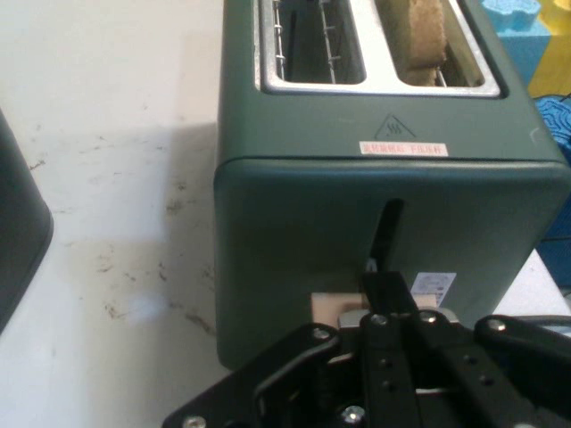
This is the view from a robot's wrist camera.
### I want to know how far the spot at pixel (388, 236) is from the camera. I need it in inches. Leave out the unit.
8.1

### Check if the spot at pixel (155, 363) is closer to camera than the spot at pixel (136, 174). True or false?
true

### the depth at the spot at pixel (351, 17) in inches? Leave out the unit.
9.6

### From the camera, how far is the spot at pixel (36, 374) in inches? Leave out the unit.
11.3

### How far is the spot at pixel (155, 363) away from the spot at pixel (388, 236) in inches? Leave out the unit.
6.3

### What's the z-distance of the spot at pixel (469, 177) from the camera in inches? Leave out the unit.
7.3

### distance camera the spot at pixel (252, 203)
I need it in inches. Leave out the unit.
7.3

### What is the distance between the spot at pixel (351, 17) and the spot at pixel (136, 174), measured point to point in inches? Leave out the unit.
8.1

